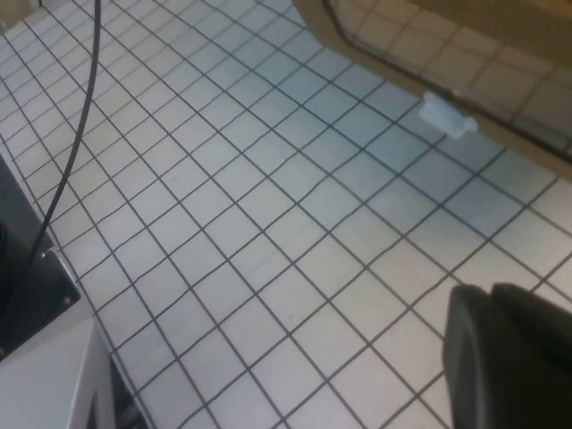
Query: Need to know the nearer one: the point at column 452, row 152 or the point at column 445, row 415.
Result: The point at column 445, row 415.
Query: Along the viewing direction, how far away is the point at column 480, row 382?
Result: 81 millimeters.
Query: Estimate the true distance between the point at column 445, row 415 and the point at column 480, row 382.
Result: 296 millimeters.
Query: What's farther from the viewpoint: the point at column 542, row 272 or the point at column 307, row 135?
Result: The point at column 307, row 135.
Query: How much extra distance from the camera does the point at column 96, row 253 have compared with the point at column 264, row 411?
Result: 141 millimeters.
